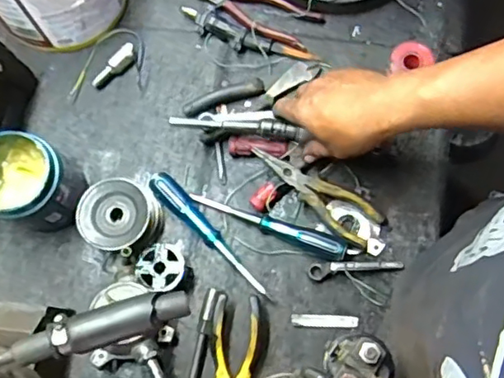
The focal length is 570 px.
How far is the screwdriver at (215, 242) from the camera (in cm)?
67.0
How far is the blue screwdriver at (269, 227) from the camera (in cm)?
67.4
